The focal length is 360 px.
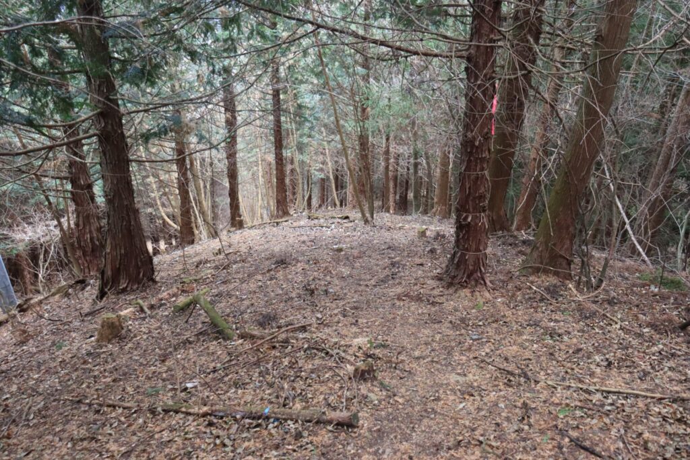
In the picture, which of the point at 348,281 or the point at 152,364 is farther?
the point at 348,281

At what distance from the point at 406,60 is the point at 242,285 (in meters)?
4.15

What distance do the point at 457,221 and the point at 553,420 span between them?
2538mm

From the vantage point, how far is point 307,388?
329 centimetres

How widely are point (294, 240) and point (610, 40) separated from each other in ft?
22.0

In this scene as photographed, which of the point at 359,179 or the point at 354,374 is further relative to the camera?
the point at 359,179

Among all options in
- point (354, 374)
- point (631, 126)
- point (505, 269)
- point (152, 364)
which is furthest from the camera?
point (631, 126)

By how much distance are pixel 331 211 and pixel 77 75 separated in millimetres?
10713

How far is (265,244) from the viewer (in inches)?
338

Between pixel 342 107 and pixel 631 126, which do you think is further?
pixel 342 107

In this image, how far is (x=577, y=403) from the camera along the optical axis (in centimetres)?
285

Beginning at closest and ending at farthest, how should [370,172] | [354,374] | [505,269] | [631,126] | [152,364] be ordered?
[354,374], [152,364], [505,269], [631,126], [370,172]

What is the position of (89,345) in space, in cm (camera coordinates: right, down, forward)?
(-334, 151, 465)

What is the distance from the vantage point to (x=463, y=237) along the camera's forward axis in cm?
466

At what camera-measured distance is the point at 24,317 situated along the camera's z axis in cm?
652

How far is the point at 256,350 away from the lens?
394 centimetres

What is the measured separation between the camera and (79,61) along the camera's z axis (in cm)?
550

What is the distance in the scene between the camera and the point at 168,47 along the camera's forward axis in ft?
17.8

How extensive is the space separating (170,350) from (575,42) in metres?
7.23

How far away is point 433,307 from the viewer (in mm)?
4578

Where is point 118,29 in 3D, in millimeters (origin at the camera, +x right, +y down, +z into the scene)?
(-2459, -2184, 3867)

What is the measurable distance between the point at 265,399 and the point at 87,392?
2.01 metres

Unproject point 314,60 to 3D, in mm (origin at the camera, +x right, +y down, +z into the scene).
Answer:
(-753, -4151, 8727)
